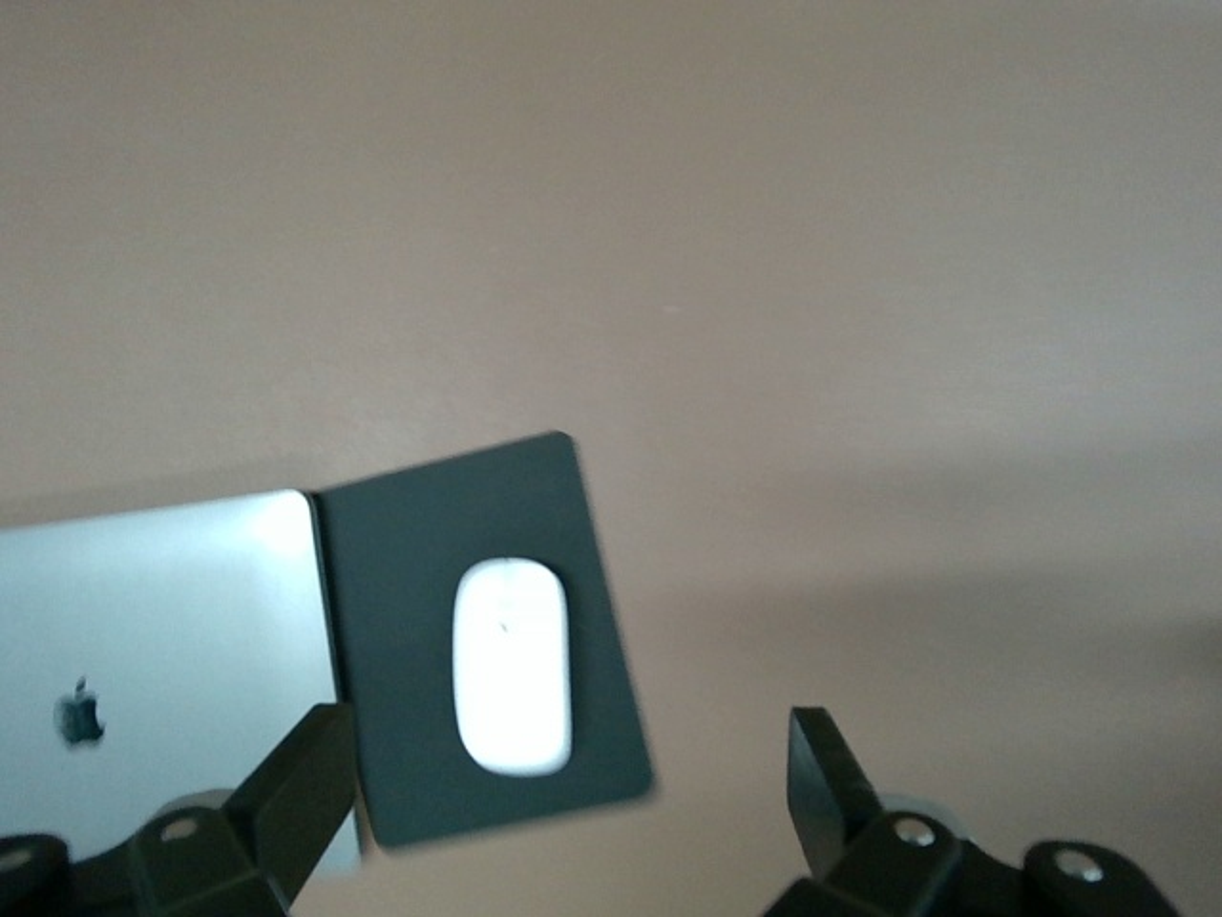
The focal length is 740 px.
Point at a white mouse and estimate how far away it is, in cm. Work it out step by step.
Pixel: (510, 616)
Edge pixels: (507, 558), (515, 774)
Size in the image = sqrt((515 - 507)**2 + (774 - 558)**2) = 216 px
Real size ~ 11.8 cm
Depth = focal length * real size / size in the image = 740 * 11.8 / 216 = 40.4 cm
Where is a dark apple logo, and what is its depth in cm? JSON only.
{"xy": [79, 725], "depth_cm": 41.1}
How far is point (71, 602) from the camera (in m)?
0.410
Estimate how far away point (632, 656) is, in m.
0.402
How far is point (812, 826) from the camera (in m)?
0.132
